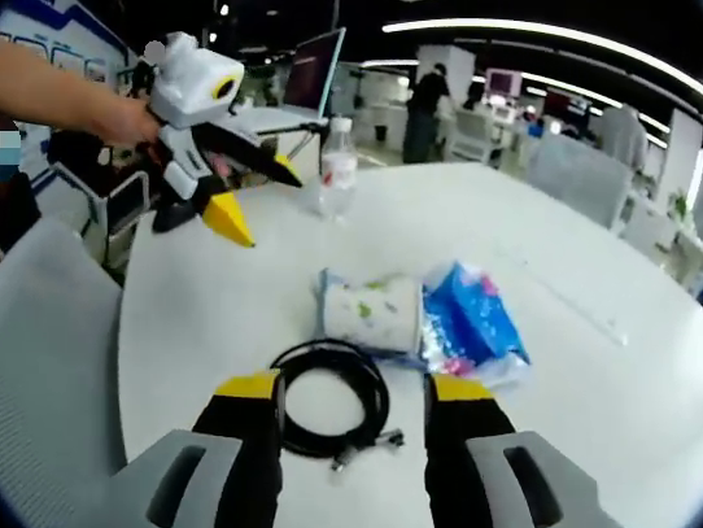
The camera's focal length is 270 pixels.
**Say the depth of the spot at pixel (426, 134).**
That's 3.11 metres.

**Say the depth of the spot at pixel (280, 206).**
That's 0.52 metres.

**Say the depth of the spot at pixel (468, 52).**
That's 3.93 metres.

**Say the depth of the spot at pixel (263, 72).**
That's 3.99 metres.

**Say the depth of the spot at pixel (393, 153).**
That's 4.08 metres.

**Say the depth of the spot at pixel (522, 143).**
That's 3.86 metres.

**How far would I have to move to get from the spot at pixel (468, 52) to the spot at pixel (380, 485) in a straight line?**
Around 6.24 metres.

